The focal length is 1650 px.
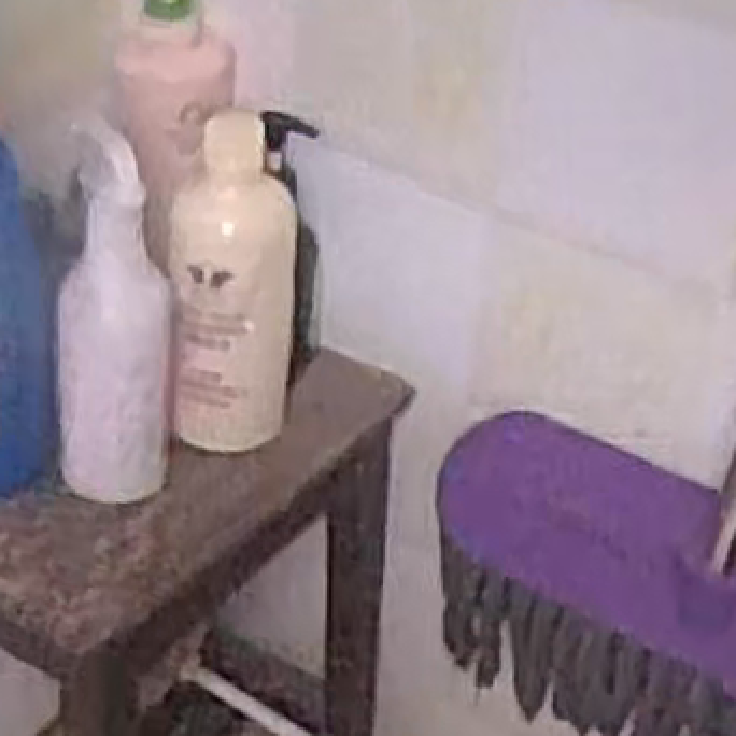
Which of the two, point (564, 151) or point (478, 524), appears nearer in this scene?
point (564, 151)

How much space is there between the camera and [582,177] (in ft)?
3.248

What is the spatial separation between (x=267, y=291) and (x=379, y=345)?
0.162 m

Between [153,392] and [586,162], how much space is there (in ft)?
0.965

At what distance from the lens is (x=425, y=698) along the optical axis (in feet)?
4.334

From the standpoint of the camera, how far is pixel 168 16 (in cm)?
106.0

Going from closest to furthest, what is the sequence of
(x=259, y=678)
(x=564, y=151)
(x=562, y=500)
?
(x=564, y=151), (x=562, y=500), (x=259, y=678)

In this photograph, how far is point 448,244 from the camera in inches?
41.79

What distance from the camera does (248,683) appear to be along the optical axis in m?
1.343

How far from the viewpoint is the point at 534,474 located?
111.6 centimetres

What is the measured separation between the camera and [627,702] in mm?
1096

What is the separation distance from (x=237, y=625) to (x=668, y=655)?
41.8cm

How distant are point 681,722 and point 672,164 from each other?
14.01 inches

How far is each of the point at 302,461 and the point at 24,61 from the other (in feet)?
1.048

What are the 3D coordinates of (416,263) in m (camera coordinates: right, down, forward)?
(0.031, -0.067, 1.087)

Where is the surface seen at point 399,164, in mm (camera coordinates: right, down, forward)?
(18, -124, 1033)

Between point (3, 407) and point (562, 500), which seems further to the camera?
point (562, 500)

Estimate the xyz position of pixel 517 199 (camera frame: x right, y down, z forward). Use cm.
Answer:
(8.8, -10.0, 100.9)

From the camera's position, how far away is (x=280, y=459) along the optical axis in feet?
3.644

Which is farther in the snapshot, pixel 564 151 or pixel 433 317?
pixel 433 317

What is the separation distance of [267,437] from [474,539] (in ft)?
0.537

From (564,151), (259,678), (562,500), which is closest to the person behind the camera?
(564,151)

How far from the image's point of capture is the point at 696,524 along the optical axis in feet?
3.570
